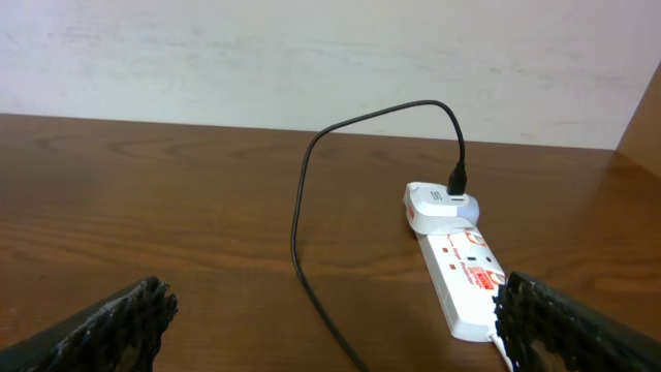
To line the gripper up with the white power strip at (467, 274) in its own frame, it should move 124 millimetres to the right and 126 millimetres down.
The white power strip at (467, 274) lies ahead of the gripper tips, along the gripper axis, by 167 millimetres.
